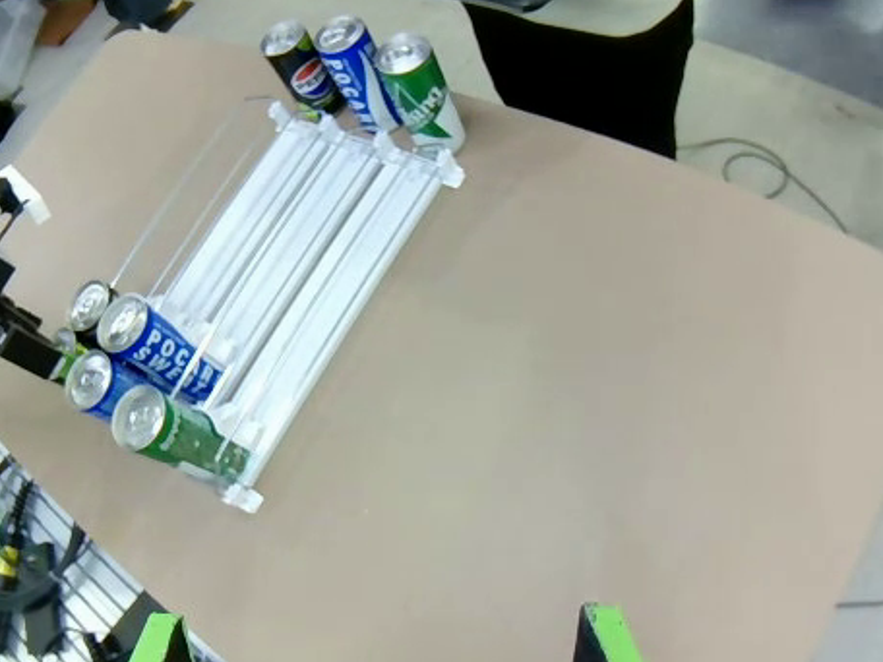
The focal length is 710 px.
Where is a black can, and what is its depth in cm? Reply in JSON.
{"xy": [289, 51], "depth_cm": 64.2}
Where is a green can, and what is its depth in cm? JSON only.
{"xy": [159, 428], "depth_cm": 50.8}
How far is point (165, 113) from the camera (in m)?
0.846
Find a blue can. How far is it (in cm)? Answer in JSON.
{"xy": [99, 380], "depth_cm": 54.1}
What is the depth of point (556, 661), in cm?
50.2
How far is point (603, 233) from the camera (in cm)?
59.6
